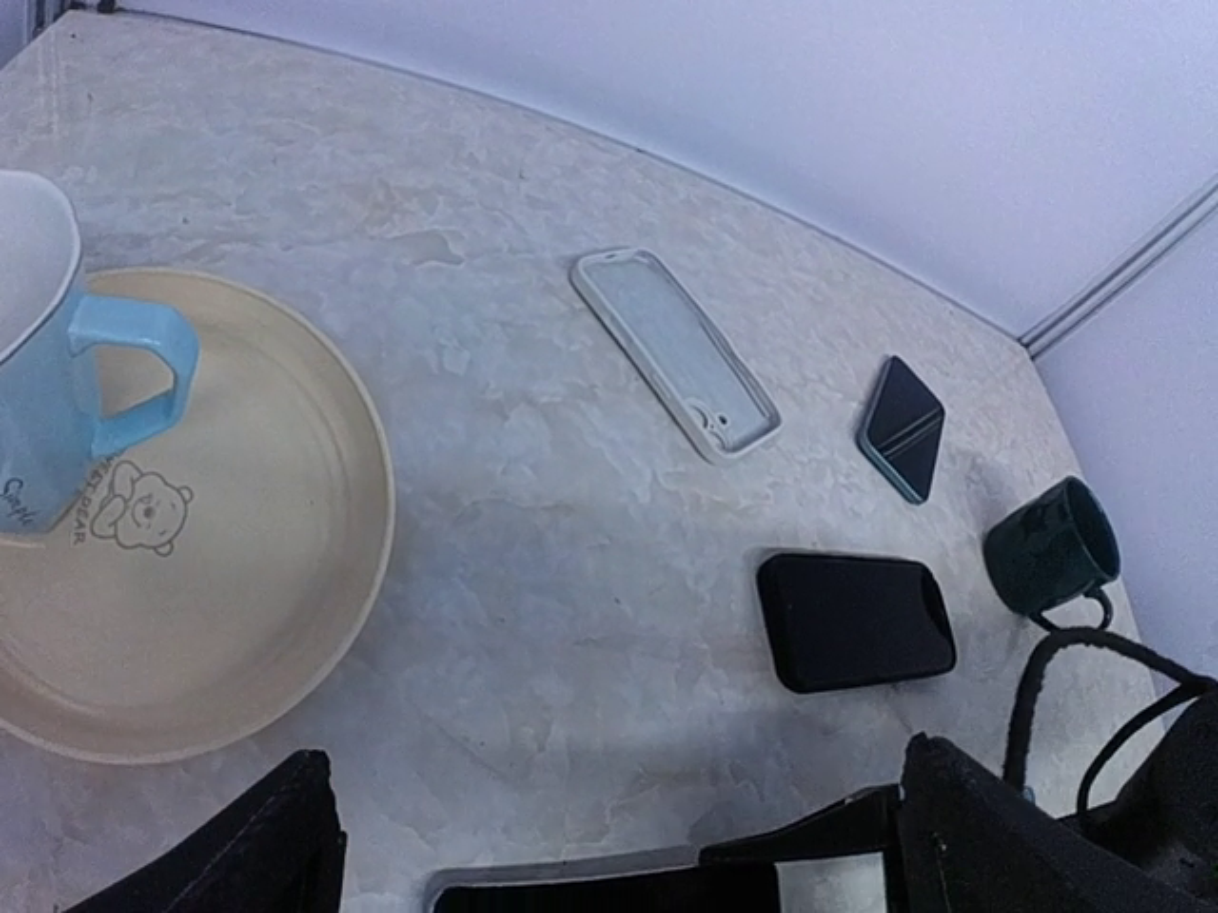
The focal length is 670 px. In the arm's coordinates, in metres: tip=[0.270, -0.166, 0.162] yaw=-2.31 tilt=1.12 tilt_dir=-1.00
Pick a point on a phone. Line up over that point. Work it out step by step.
Phone: at (899, 438)
Going straight down, the gripper lands at: (407, 822)
Offset right in the picture: about 0.319 m
Offset up in the picture: about 0.263 m
Picture right, in the arm's axes = (cos(yaw), sin(yaw)) = (cos(-2.31), sin(-2.31)) = (-0.674, -0.739)
Picture up, in the arm's axes = (-sin(yaw), cos(yaw)) = (0.739, -0.674)
Move = offset right * picture right + offset up * picture up = 0.319 * (-0.674, -0.739) + 0.263 * (0.739, -0.674) = (-0.021, -0.413) m
Goal = tip + move = (0.270, -0.166) + (-0.021, -0.413) = (0.249, -0.579) m
Distance to move = sqrt((-0.021)^2 + (-0.413)^2) = 0.414 m
Already lined up (within 0.02 m)? 0.414 >= 0.02, so no
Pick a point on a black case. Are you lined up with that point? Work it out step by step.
Black case: at (851, 619)
Going straight down, the gripper lands at: (407, 822)
Offset right in the picture: about 0.227 m
Offset up in the picture: about 0.111 m
Picture right, in the arm's axes = (cos(yaw), sin(yaw)) = (cos(-2.31), sin(-2.31)) = (-0.674, -0.739)
Picture up, in the arm's axes = (-sin(yaw), cos(yaw)) = (0.739, -0.674)
Move = offset right * picture right + offset up * picture up = 0.227 * (-0.674, -0.739) + 0.111 * (0.739, -0.674) = (-0.071, -0.243) m
Goal = tip + move = (0.270, -0.166) + (-0.071, -0.243) = (0.199, -0.409) m
Distance to move = sqrt((-0.071)^2 + (-0.243)^2) = 0.253 m
Lined up (within 0.02 m)? 0.253 >= 0.02, so no
